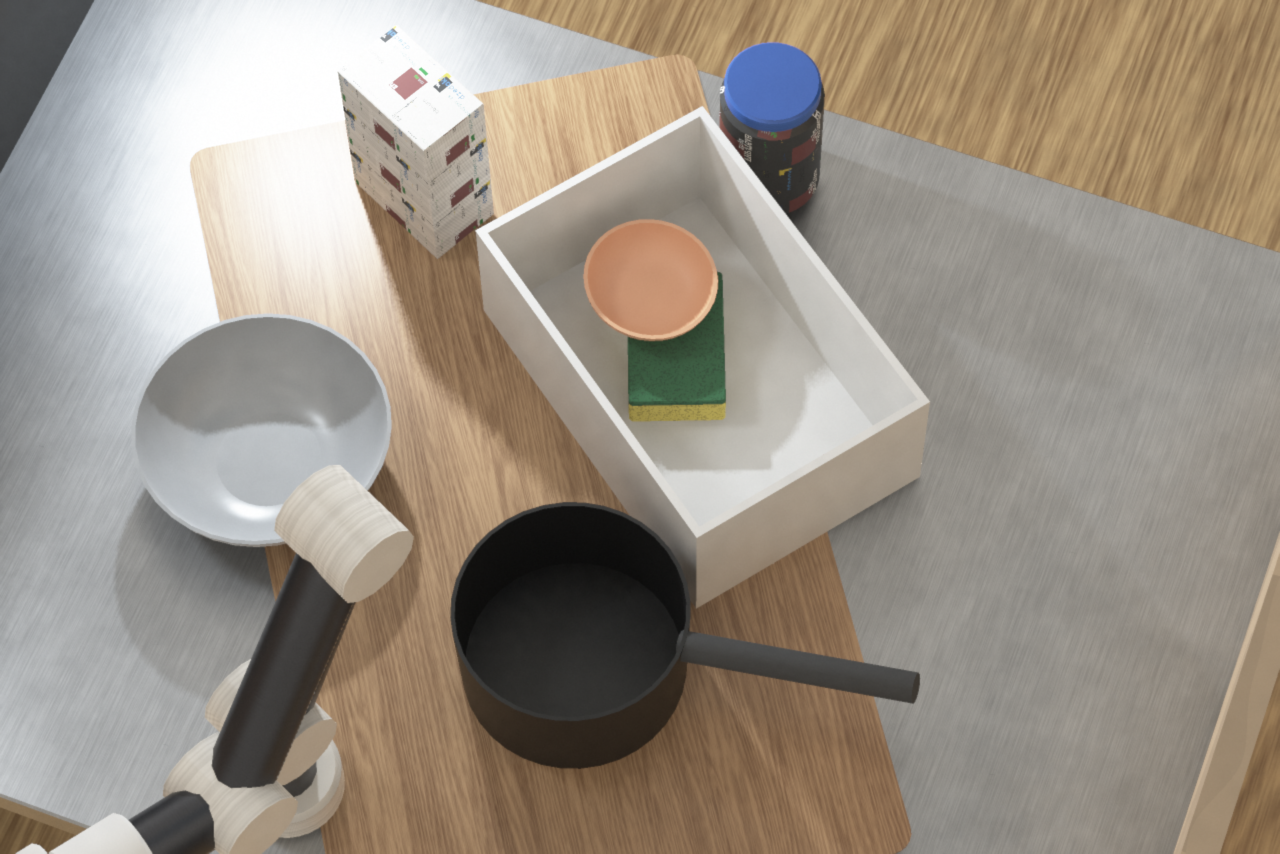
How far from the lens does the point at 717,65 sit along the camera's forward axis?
142.78 inches

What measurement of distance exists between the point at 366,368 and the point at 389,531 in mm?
378

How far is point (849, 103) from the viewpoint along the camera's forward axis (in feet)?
11.82

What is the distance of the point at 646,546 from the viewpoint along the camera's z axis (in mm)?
2519

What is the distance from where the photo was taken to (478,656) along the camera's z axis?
8.378 feet

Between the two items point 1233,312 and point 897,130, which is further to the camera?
point 897,130

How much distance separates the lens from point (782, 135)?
262.3 cm

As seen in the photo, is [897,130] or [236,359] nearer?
[236,359]

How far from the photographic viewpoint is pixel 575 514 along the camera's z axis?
99.19 inches

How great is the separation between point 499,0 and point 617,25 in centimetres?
12.8

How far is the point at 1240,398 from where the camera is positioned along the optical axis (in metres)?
2.65

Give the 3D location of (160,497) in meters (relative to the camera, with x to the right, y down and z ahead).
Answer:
(-0.352, 0.052, 2.569)

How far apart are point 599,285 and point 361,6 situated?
0.35m

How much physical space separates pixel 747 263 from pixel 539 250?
0.17 metres

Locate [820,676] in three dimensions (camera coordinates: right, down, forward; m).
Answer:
(0.125, 0.173, 2.428)

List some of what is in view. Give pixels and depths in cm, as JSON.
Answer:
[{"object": "bowl", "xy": [256, 422], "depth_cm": 264.5}, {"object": "pot", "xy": [601, 638], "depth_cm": 255.9}]

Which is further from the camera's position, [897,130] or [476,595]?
[897,130]

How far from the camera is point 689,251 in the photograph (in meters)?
2.65
